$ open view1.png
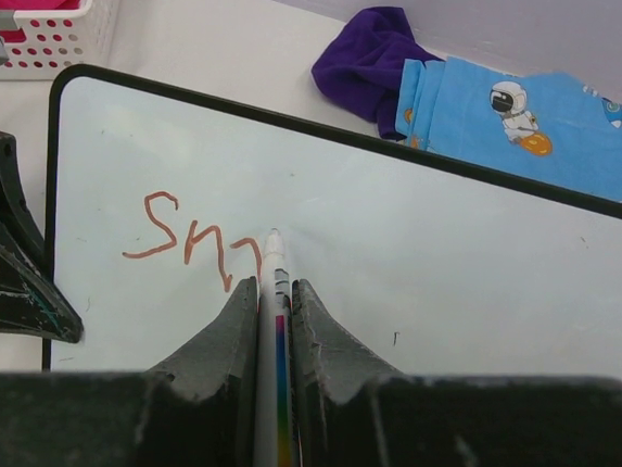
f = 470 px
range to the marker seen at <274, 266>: 15.5 cm
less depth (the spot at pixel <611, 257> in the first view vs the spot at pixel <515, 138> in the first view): the spot at pixel <611, 257> in the first view
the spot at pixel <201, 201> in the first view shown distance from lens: 21.1 cm
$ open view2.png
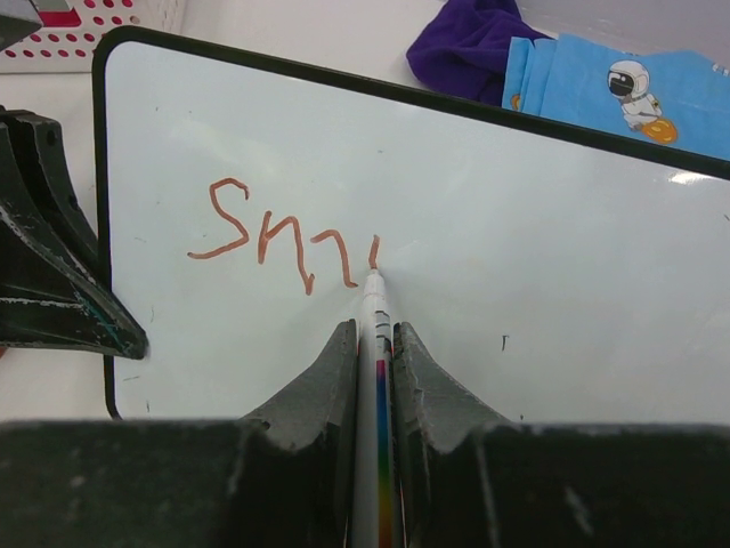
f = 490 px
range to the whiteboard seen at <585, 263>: 16.2 cm
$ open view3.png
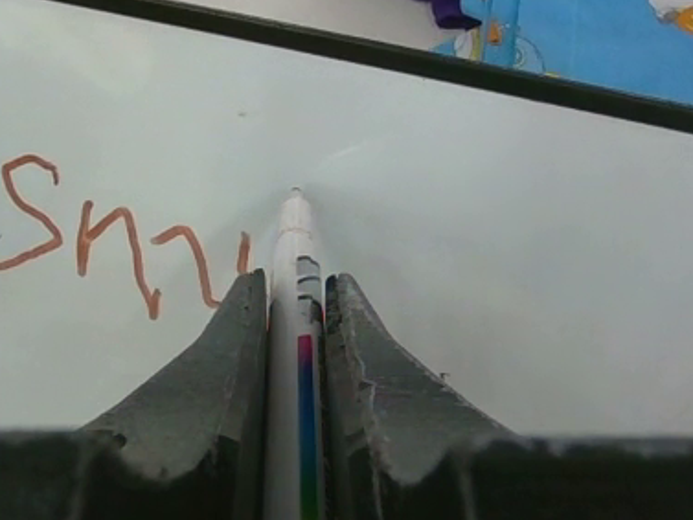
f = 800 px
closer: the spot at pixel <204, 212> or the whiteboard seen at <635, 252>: the whiteboard seen at <635, 252>
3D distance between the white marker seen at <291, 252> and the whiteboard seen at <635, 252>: 7.7 cm
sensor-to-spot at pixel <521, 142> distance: 17.6 cm
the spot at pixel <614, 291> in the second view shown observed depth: 16.1 cm
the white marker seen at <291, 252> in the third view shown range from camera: 15.7 cm
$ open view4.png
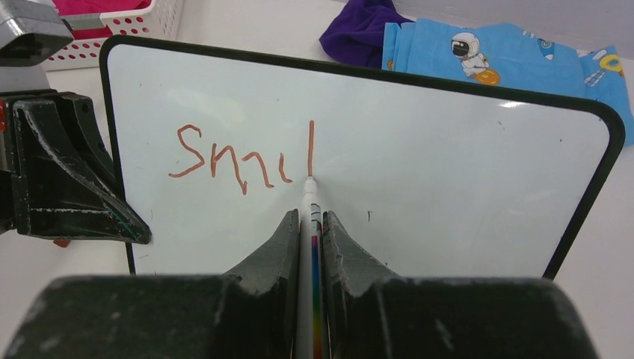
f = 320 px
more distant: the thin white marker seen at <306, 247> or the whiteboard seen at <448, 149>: the whiteboard
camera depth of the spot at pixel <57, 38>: 21.8 cm
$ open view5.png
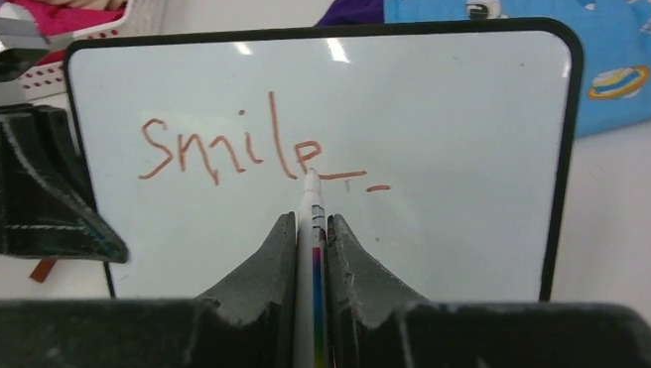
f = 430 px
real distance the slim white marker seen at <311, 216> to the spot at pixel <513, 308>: 11.9 cm
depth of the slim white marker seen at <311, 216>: 15.2 cm
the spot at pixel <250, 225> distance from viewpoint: 26.5 cm
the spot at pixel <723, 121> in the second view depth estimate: 39.3 cm
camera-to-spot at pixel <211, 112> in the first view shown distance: 20.3 cm
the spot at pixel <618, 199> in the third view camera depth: 17.4 cm
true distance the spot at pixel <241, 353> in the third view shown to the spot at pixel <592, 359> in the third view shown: 11.2 cm
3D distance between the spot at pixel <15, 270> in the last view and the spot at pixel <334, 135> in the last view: 36.3 cm
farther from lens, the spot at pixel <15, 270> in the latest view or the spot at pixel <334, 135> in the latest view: the spot at pixel <15, 270> in the latest view
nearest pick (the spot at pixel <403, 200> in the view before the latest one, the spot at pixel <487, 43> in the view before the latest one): the spot at pixel <403, 200> in the view before the latest one
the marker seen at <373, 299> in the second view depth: 16.2 cm
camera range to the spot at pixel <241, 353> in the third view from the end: 10.3 cm
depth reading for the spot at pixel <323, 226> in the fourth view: 13.1 cm
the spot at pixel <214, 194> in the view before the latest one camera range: 21.7 cm
